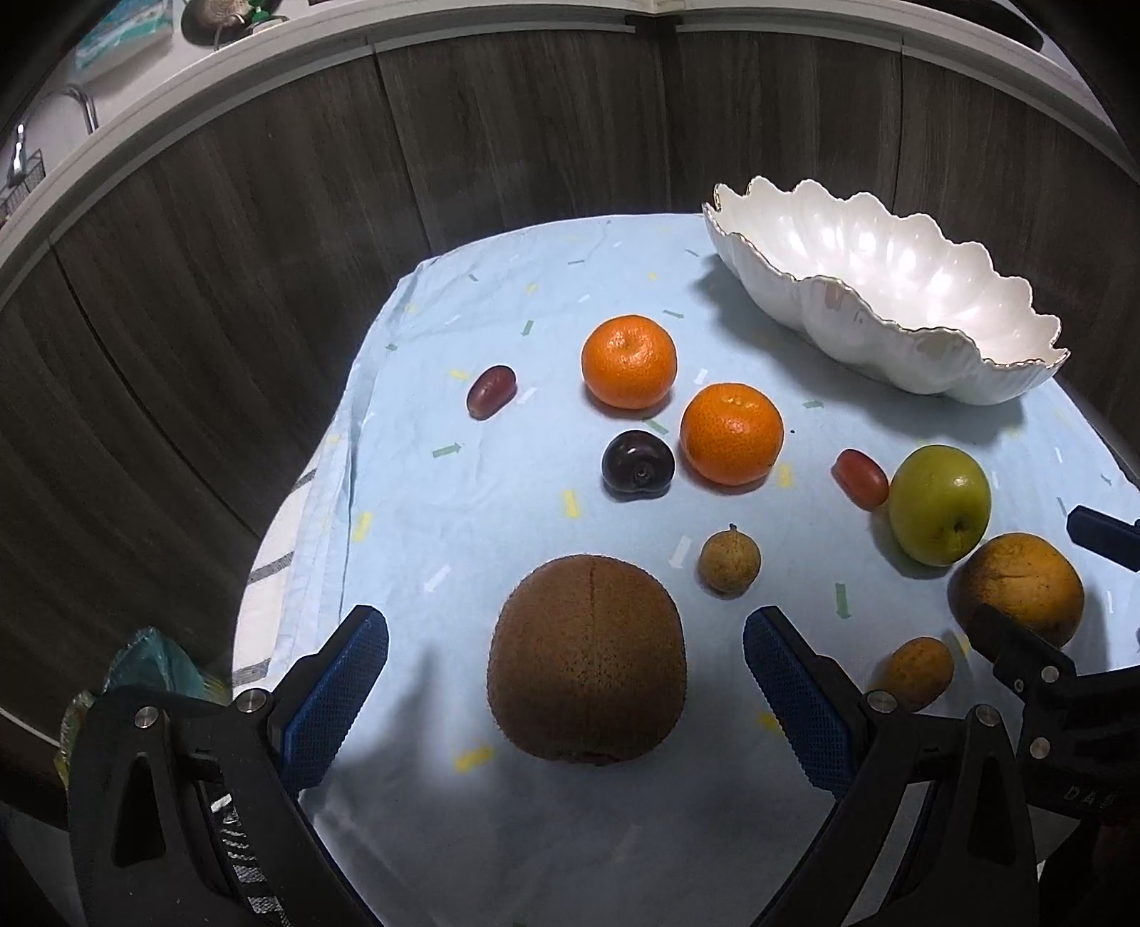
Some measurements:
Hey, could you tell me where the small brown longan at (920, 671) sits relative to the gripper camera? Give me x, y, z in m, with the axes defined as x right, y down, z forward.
(0.114, 0.060, 0.096)
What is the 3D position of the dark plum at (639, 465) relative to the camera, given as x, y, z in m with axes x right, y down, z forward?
(0.029, -0.008, 0.172)
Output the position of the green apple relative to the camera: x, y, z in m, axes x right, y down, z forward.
(0.138, 0.002, 0.117)
